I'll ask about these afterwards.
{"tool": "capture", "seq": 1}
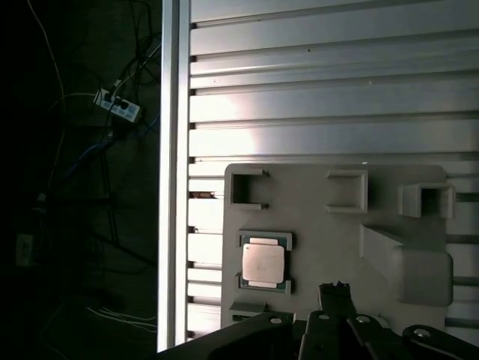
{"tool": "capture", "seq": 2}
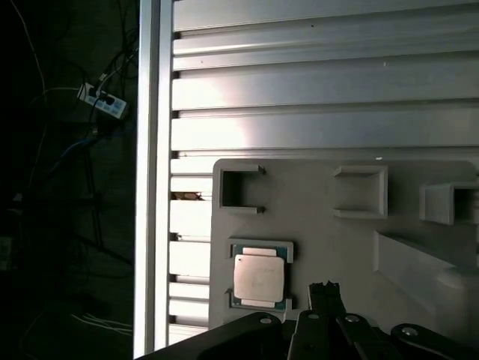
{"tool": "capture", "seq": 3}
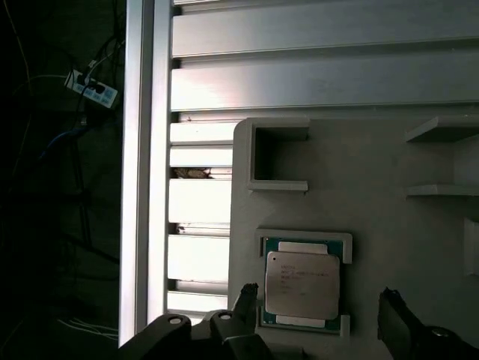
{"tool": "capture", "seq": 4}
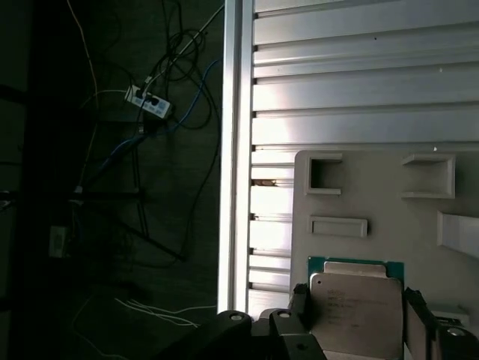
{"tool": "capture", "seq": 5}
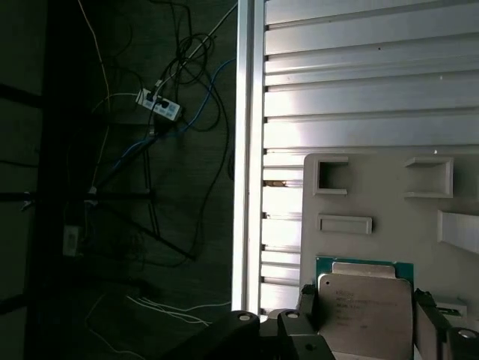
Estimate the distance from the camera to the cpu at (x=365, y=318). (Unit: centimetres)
Roughly 15.3 centimetres.
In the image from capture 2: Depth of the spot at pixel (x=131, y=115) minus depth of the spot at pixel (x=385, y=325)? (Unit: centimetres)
Roughly 87.8 centimetres.
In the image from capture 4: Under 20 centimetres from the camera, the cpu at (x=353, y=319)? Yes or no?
Yes.
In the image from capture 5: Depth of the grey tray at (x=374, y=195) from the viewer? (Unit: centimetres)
Roughly 32.6 centimetres.
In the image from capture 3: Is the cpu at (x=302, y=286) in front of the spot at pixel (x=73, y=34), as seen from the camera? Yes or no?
Yes.
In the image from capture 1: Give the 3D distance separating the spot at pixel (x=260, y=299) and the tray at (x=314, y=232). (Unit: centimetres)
Roughly 8.9 centimetres.
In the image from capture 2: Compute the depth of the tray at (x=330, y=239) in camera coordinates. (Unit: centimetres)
Roughly 24.5 centimetres.
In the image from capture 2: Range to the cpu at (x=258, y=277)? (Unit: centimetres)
Roughly 24.6 centimetres.
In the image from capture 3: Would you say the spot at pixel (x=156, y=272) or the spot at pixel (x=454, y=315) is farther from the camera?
The spot at pixel (x=156, y=272).
